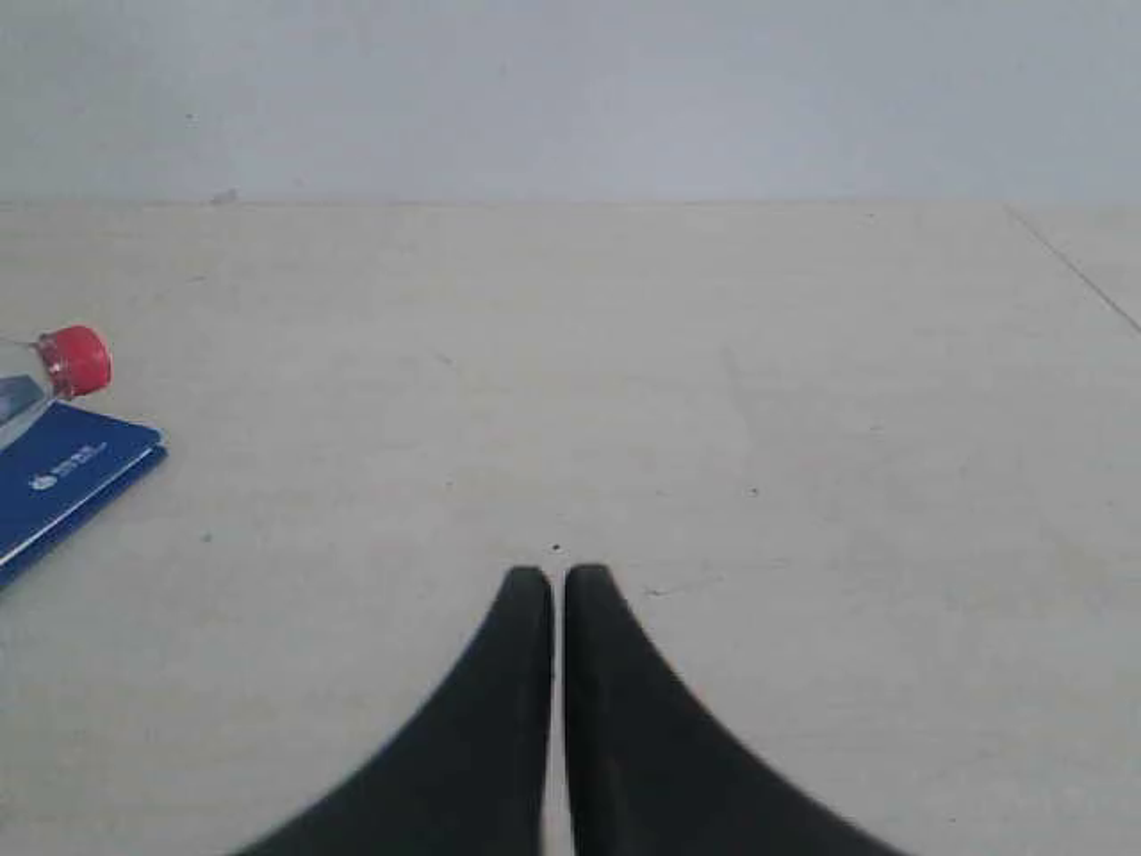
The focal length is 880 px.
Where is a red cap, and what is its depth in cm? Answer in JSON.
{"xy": [77, 357], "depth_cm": 41.3}
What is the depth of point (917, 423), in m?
0.447
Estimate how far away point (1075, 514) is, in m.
0.393
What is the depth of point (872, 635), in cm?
33.5
